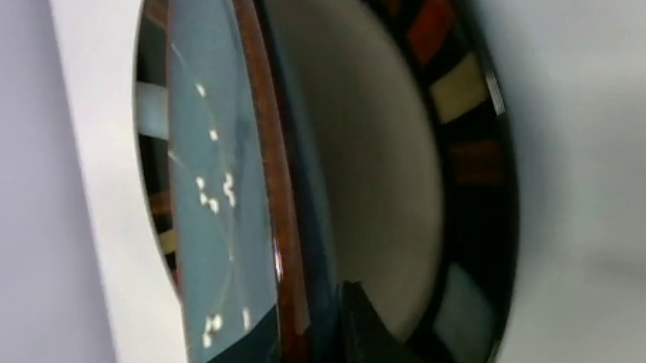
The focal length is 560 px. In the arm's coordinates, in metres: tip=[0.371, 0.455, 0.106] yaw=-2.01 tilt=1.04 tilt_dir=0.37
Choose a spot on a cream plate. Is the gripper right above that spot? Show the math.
Cream plate: at (372, 150)
Going straight down, the gripper lands at: (435, 264)
Offset right in the image ≈ -0.027 m
Offset up in the image ≈ 0.034 m
Image right, in the arm's axes = (cos(yaw), sin(yaw)) = (cos(-2.01), sin(-2.01)) = (-0.425, -0.905)
Image up, in the arm's axes = (-sin(yaw), cos(yaw)) = (0.905, -0.425)
Move = offset right × image right + offset up × image up = -0.027 × (-0.425, -0.905) + 0.034 × (0.905, -0.425) = (0.042, 0.010) m
Goal = tip + move = (0.371, 0.455) + (0.042, 0.010) = (0.413, 0.465) m
Distance to move = √(0.042² + 0.010²) = 0.043 m
Lined up (within 0.02 m)? 0.043 ≥ 0.02, so no
